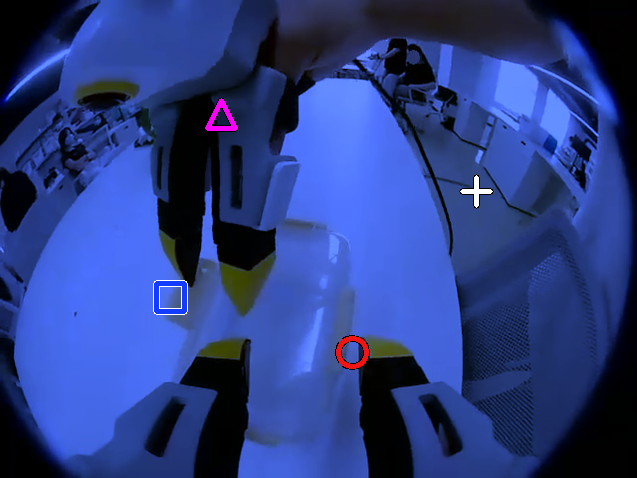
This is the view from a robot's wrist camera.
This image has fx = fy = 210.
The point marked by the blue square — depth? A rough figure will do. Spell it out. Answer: Twenty-two centimetres
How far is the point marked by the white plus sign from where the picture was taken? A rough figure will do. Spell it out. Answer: One hundred sixty-five centimetres
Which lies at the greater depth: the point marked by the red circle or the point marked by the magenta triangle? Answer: The point marked by the red circle
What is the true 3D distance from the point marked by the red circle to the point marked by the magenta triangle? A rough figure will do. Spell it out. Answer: Twenty-one centimetres
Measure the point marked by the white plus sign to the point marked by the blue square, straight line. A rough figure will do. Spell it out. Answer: Two hundred forty-one centimetres
